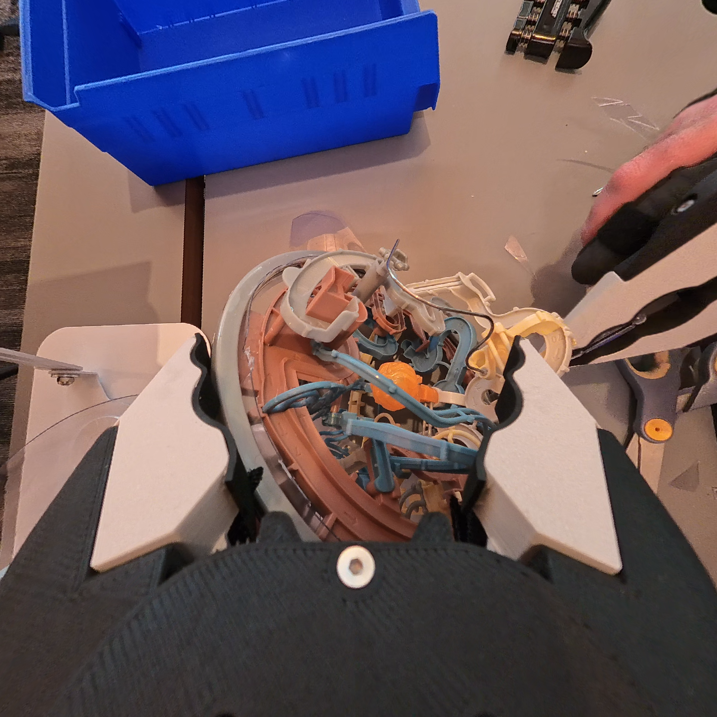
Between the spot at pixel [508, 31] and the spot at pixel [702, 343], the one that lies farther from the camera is the spot at pixel [508, 31].
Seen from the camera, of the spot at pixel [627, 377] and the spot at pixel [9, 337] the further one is the spot at pixel [9, 337].
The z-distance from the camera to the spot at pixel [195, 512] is 0.061m.
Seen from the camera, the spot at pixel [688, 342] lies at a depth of 0.171m.
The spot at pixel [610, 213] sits 0.176m from the camera.
